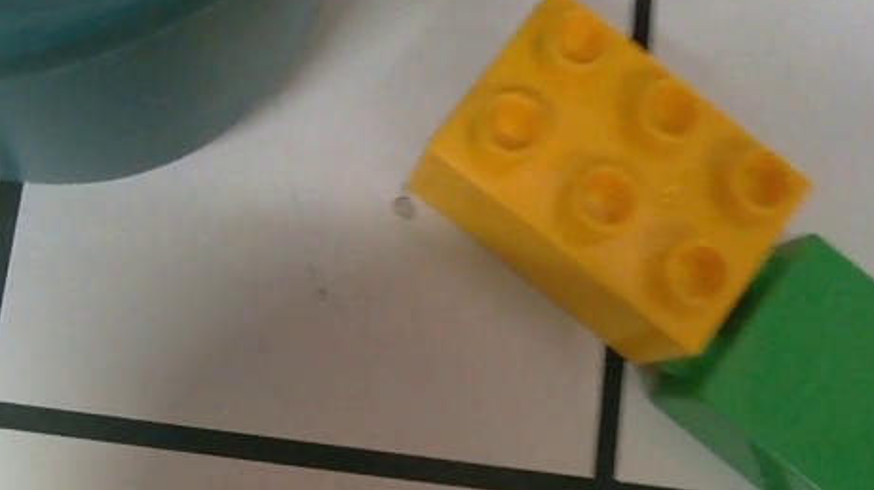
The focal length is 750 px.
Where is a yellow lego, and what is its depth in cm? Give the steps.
Position in the image: (582, 162)
Edges: (478, 82), (743, 289)
Apparent span = sqrt((743 - 478)**2 + (289 - 82)**2) = 336 px
Actual span ~ 4.7 cm
Distance from the camera = focal length * actual span / apparent span = 750 * 4.7 / 336 = 10.5 cm
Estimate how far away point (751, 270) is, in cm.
10.5
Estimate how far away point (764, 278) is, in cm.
11.1
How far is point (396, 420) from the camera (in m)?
0.118
